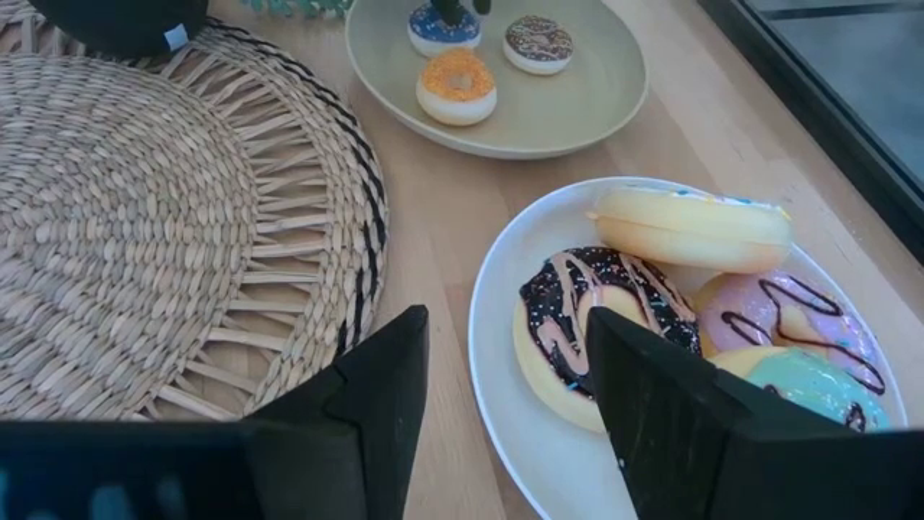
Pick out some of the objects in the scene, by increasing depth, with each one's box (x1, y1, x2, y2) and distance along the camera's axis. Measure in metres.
- white plate: [468, 178, 907, 520]; 0.187 m
- plain yellow donut: [589, 186, 791, 273]; 0.189 m
- chocolate frosted donut: [514, 247, 702, 430]; 0.199 m
- woven straw placemat: [0, 0, 387, 420]; 0.228 m
- orange mini donut: [416, 48, 497, 126]; 0.276 m
- chocolate frosted donut: [504, 16, 573, 75]; 0.315 m
- green plate: [346, 0, 648, 159]; 0.317 m

